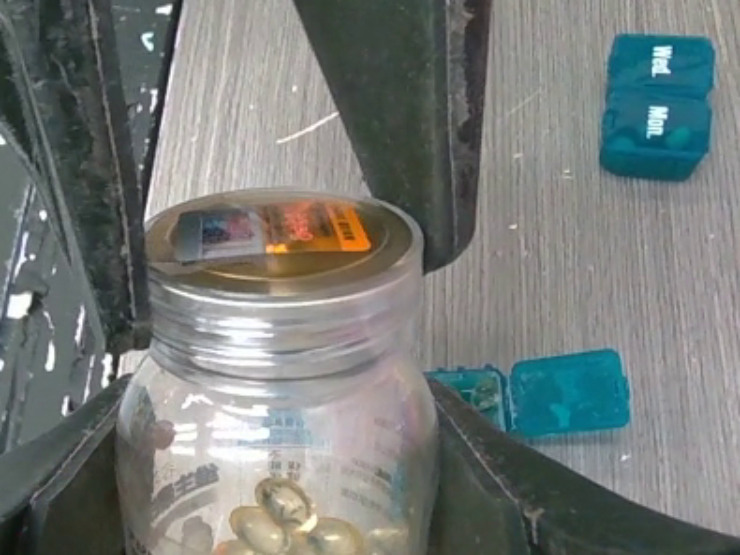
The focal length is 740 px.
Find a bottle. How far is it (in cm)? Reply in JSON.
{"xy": [276, 428], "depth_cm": 9.5}
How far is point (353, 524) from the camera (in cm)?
9.9
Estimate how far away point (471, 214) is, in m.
0.102
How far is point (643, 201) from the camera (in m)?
0.308
